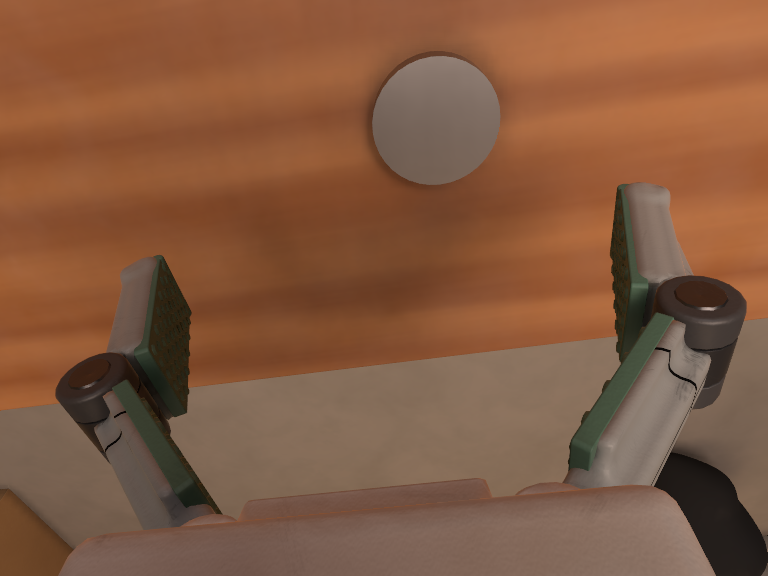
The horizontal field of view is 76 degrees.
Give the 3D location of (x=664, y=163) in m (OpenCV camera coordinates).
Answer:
(0.135, -0.060, 0.238)

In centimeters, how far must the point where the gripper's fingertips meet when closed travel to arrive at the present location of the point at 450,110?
9.0

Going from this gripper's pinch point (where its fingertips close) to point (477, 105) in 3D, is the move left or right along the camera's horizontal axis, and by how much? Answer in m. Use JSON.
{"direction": "right", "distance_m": 0.040}

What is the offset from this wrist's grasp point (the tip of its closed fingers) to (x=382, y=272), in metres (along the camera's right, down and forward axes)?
(-0.001, 0.003, 0.118)

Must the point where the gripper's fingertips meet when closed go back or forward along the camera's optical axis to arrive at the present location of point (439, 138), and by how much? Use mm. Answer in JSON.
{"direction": "forward", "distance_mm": 63}

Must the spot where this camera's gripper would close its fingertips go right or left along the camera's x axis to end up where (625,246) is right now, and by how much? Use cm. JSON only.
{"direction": "right", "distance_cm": 5.8}

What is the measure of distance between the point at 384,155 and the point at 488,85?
0.174ft

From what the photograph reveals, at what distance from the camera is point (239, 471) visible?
169.2 centimetres

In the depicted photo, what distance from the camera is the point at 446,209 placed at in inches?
9.96

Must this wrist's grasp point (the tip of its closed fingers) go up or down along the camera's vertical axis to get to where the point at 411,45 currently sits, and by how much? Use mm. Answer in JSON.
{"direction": "up", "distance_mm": 91}

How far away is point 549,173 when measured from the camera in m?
0.241

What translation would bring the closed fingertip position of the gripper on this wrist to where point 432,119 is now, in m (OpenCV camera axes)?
(0.021, -0.062, 0.058)

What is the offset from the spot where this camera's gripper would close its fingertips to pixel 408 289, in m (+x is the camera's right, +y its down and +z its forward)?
(0.013, 0.012, 0.124)

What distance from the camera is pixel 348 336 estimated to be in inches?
11.93

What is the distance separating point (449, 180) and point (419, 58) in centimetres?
5.5

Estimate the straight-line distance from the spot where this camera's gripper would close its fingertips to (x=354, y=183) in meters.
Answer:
0.097

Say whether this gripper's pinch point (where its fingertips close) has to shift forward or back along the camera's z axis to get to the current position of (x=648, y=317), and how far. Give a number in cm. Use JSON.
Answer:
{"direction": "back", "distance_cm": 4.6}

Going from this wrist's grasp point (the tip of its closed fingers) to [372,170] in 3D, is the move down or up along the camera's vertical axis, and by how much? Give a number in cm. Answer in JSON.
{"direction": "up", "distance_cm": 4.6}

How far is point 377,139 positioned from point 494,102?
5.3 centimetres

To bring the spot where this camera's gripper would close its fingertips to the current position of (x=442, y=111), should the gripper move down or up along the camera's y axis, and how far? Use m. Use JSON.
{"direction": "up", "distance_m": 0.065}
